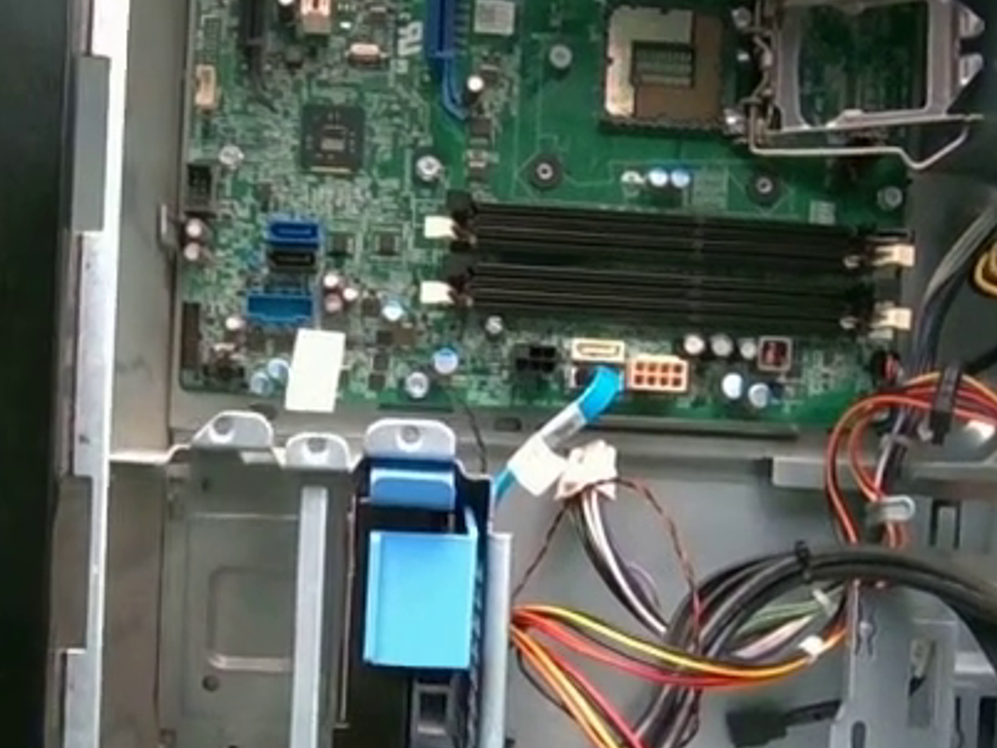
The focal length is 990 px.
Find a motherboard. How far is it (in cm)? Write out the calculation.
Pixel: (478, 108)
Edges: (189, 120), (892, 152)
Span in pixels = sqrt((892 - 189)**2 + (152 - 120)**2) = 704 px
Real span ~ 22.9 cm
Distance from the camera = focal length * real span / span in pixels = 990 * 22.9 / 704 = 32.2 cm
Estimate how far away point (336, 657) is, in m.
0.198
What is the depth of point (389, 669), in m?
0.195
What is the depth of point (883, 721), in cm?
29.5
